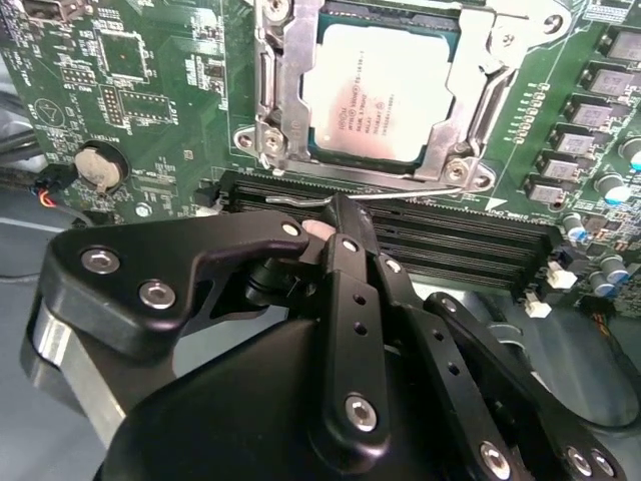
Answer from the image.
true distance point (467,243) to point (149,286): 14.2 cm
point (43,237) depth from viewpoint: 20.1 cm
range point (452,403) to point (43,237): 21.1 cm
point (452,403) camera distance: 7.6 cm
point (467,243) range from camera: 17.6 cm
point (602,423) depth: 15.5 cm
depth reading for point (149,286): 7.1 cm
